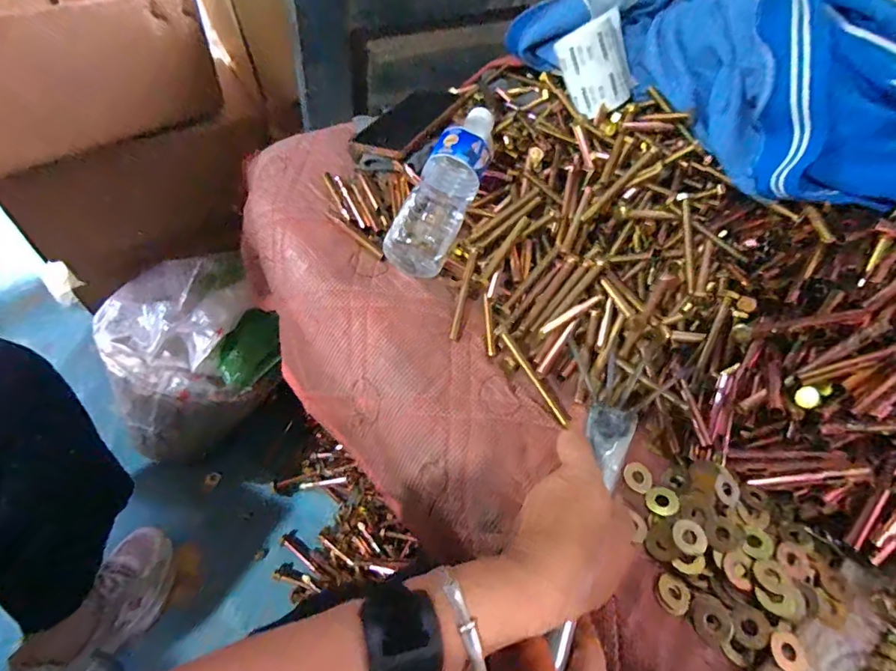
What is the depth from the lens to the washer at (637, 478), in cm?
38.2
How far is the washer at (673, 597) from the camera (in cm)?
33.2
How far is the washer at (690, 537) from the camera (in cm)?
34.9
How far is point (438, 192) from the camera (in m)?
0.46
